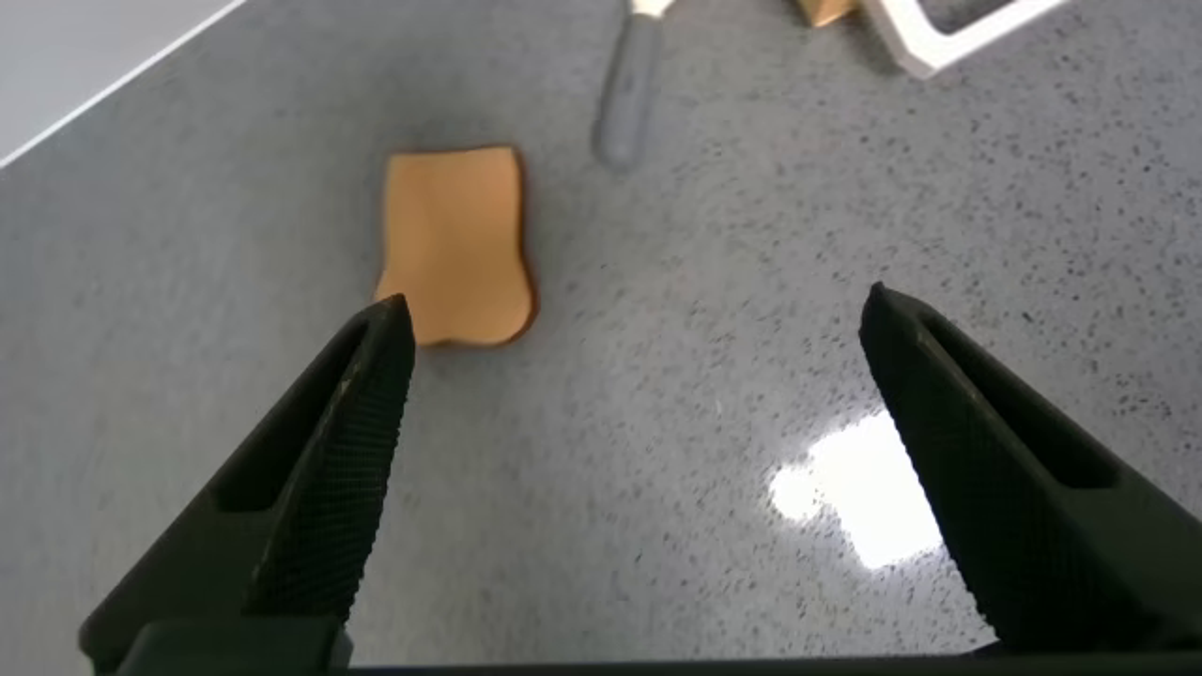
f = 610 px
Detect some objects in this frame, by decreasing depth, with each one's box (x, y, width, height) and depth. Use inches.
- gray handled utensil: [593, 0, 81, 171]; 13.5 in
- white plastic frame: [862, 0, 207, 79]; 11.5 in

